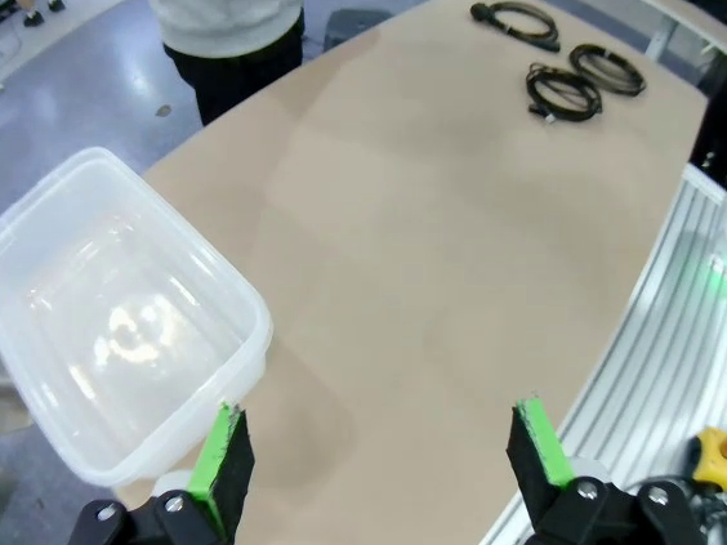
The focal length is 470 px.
Q1. Given the spot at pixel <619, 215> and the spot at pixel <603, 336>, return the one closer to the camera.
A1. spot at pixel <603, 336>

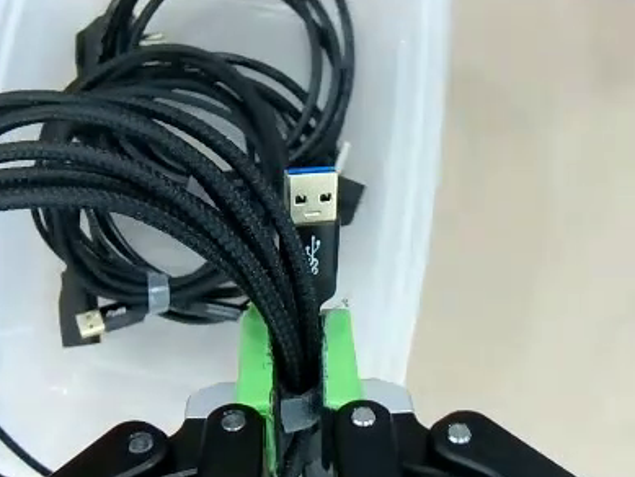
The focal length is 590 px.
Q2. Given the spot at pixel <247, 102> and the spot at pixel <611, 307>, return the one closer to the camera.
A2. spot at pixel <247, 102>

